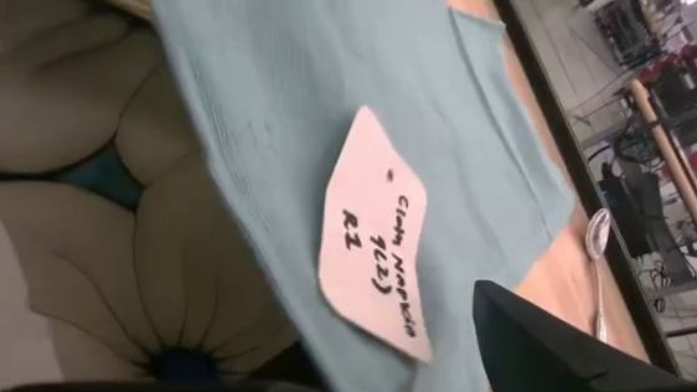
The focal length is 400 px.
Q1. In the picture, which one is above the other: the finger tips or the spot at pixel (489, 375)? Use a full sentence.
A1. The finger tips appear above the spot at pixel (489, 375) in the picture.

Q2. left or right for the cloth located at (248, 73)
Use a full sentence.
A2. In this image, the cloth located at (248, 73) sits on the gripper's left.

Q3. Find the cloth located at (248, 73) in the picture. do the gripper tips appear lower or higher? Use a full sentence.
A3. In the picture, the gripper tips appear lower than the cloth located at (248, 73).

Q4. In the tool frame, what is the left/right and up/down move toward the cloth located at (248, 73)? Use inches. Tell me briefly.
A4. You'd move 2.6 in to the left and 2.2 in up.

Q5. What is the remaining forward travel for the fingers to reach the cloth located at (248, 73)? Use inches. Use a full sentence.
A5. The approach depth from the fingertips to the cloth located at (248, 73) is about 2.8 in.

